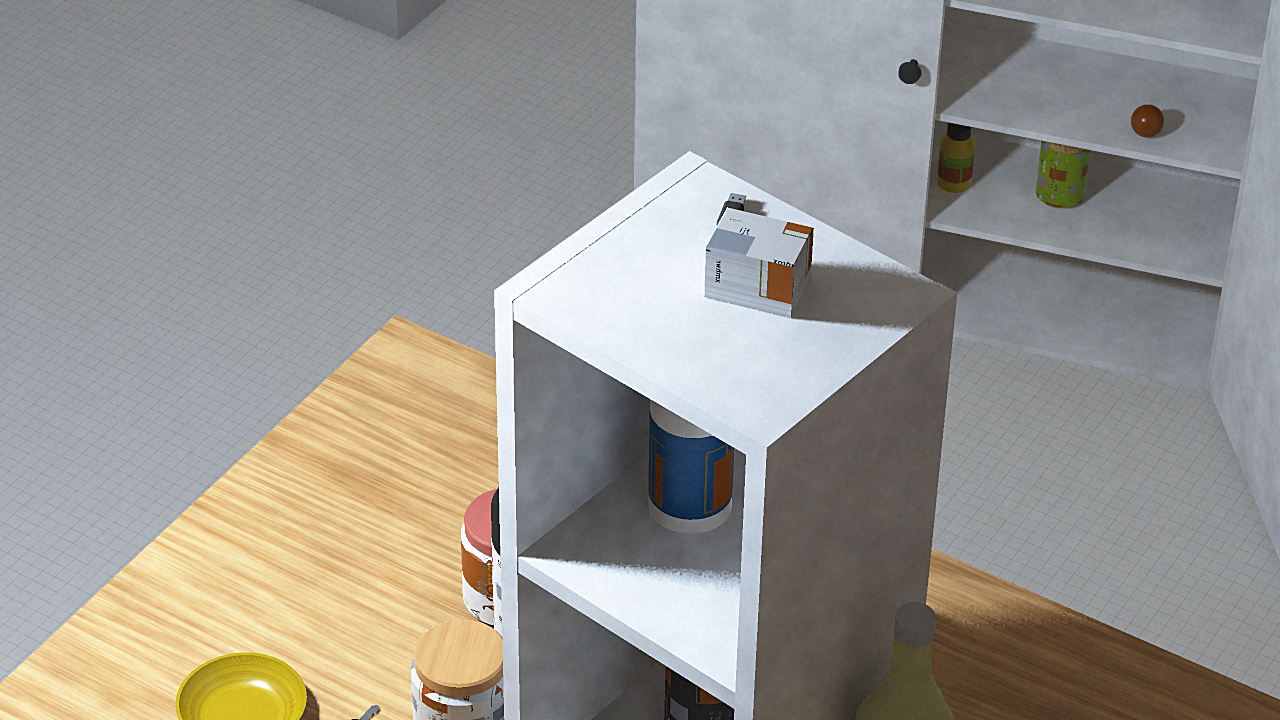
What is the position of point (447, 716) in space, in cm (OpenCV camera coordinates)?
(-15.5, 28.7, 259.4)

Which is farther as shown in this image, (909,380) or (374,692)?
(374,692)

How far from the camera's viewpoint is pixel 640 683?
2.698 metres

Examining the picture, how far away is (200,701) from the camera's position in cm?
268.9

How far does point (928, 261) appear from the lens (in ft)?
13.782

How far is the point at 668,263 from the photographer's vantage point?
7.594 feet

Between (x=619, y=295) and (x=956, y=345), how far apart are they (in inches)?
72.91

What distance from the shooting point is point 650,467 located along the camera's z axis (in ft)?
8.058

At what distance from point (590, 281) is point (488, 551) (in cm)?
47.4

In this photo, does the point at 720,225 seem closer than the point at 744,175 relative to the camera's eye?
Yes

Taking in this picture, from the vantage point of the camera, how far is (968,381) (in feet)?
13.254

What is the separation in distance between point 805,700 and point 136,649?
64.8 centimetres

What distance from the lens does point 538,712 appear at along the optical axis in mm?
2589

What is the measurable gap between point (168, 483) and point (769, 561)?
5.775 feet

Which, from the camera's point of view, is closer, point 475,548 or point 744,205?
point 744,205

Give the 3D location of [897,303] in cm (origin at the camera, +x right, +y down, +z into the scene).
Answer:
(18.3, -4.0, 228.4)

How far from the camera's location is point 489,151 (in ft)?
14.378
